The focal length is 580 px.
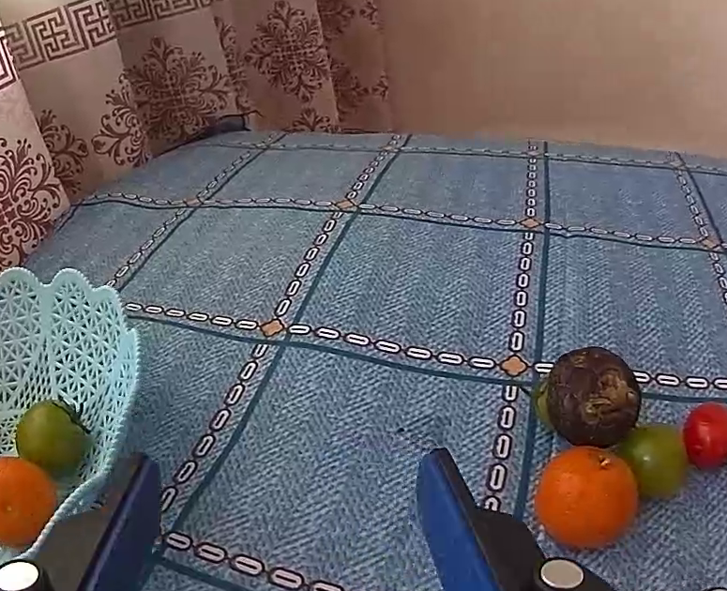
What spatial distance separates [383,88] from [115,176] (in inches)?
27.11

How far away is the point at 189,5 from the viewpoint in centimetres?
55.5

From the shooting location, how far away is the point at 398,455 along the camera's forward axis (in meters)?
0.238

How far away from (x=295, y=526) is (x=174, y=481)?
0.193ft

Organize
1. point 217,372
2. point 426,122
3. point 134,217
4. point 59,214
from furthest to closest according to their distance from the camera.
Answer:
point 426,122, point 59,214, point 134,217, point 217,372

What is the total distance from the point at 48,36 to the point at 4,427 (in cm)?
37.7

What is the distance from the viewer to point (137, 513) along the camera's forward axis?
0.094m

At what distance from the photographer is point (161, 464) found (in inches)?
9.44

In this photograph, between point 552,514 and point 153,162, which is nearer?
point 552,514

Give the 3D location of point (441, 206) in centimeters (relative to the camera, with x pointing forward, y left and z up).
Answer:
(39.3, -5.4, 6.1)

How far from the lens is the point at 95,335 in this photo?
0.872ft

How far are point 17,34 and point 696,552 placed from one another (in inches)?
24.41

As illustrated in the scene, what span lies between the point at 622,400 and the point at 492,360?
86 millimetres

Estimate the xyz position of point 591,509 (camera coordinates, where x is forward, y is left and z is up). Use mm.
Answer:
(179, -80, -72)

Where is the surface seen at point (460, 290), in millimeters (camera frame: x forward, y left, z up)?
(319, -54, 3)

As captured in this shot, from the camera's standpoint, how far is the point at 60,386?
0.269 meters

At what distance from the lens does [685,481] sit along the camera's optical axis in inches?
8.11

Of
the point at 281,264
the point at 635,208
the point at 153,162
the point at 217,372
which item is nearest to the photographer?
the point at 217,372

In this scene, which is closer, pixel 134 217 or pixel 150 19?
pixel 134 217

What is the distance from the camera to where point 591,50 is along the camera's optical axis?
92.8cm

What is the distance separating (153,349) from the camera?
0.301 meters

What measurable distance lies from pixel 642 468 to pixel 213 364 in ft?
0.686

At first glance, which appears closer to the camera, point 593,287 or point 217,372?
point 217,372
